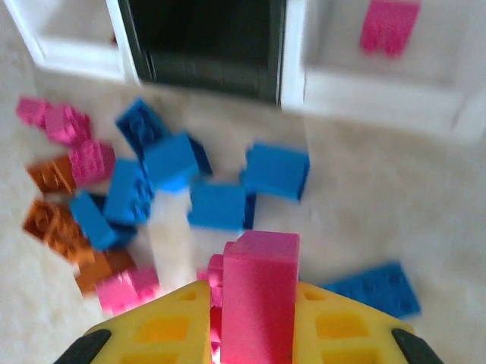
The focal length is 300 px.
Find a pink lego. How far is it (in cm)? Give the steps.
Position in the image: (262, 296)
Edge pixels: (222, 296), (294, 299)
Apparent size = sqrt((294 - 222)^2 + (299 - 296)^2) = 72 px
Real size: about 1.8 cm
Distance = focal length * real size / apparent size = 300 * 1.8 / 72 = 7.5 cm
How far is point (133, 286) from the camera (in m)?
0.21
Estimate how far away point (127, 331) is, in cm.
6.3
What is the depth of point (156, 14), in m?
0.23
